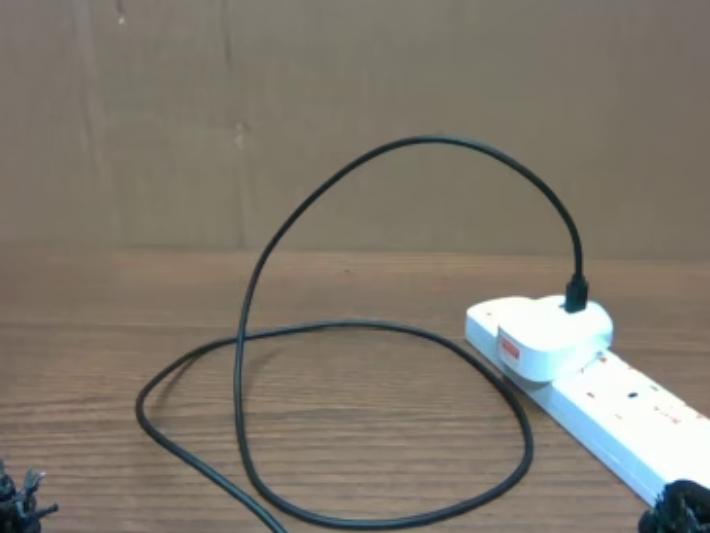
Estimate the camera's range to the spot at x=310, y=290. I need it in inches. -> around 22.2 in
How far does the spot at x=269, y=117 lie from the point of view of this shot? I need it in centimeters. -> around 59.8 cm
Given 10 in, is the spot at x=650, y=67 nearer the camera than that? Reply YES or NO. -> NO
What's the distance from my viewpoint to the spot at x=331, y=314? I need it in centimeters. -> around 52.2 cm
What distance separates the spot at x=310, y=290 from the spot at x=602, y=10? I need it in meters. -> around 0.345 m
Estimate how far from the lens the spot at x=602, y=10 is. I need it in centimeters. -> around 53.5 cm
